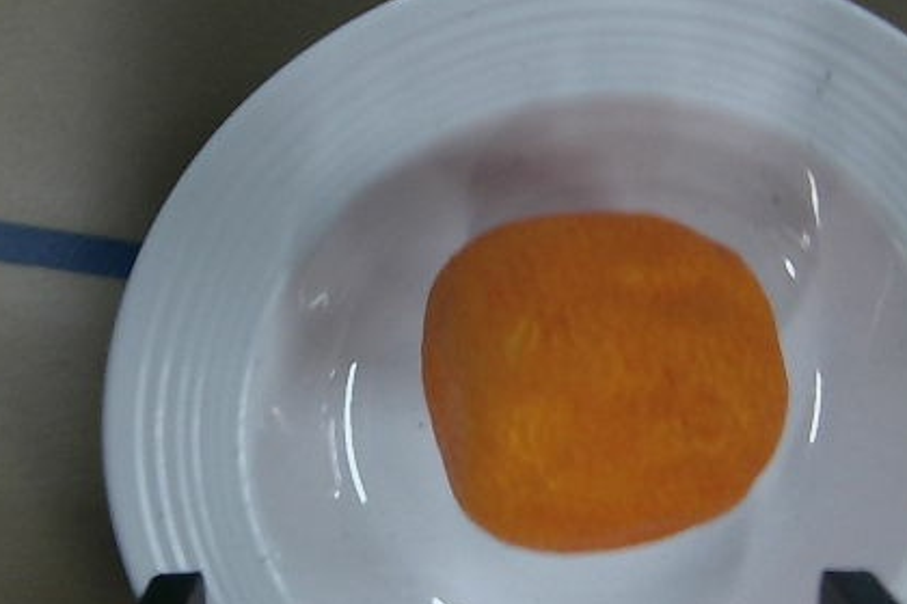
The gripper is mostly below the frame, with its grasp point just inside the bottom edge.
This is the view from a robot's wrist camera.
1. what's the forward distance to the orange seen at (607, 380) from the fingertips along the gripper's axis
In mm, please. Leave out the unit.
23
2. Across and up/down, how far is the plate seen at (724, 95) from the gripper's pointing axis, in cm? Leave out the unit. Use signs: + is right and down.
(+5.0, -8.1)
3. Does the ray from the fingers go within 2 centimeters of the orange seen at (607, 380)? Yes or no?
no
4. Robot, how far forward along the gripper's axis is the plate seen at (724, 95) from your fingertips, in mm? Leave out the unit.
62
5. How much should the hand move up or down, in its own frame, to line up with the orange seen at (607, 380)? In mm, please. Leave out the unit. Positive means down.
-30
